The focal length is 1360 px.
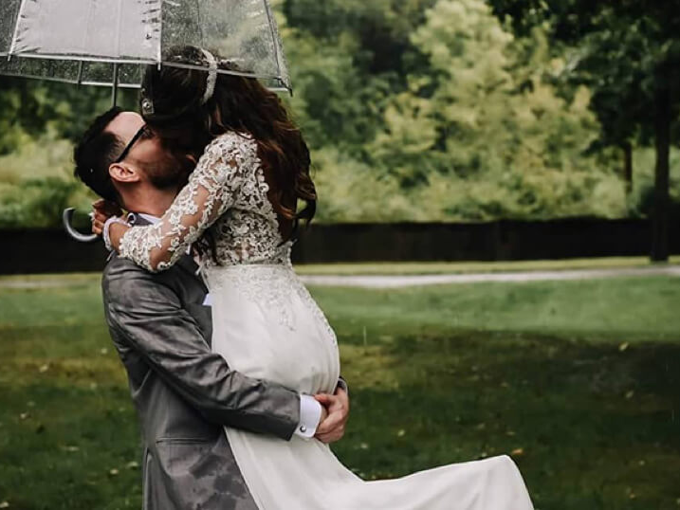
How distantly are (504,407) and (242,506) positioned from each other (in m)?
8.64

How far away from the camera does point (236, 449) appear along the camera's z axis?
3.08m

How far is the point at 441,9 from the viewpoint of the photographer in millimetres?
20983

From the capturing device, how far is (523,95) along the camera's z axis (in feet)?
68.6

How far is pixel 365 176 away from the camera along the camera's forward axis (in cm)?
2140

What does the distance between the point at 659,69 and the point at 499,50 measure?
4.07 meters

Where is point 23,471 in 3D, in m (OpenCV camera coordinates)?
(-2.13, 1.46, 9.16)

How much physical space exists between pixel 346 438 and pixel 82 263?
12.2 m

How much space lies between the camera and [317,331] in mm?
3146

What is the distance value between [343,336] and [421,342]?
1.02 metres

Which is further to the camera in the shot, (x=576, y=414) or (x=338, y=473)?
(x=576, y=414)

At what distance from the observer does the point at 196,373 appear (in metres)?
2.96

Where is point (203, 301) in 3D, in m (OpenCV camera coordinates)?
(-0.31, 0.11, 3.11)

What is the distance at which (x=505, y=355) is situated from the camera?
1465 centimetres

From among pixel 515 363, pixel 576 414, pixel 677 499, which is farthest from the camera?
pixel 515 363

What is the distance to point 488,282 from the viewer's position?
20212mm

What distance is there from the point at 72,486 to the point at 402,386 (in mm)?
4736

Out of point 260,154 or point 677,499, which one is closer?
point 260,154

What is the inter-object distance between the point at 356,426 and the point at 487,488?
763 cm

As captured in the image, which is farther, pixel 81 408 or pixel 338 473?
pixel 81 408

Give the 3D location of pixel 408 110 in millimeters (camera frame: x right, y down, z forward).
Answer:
(1082, -2292, 21647)

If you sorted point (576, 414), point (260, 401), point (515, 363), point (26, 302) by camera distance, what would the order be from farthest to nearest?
1. point (26, 302)
2. point (515, 363)
3. point (576, 414)
4. point (260, 401)

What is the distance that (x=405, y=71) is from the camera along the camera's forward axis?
21427mm
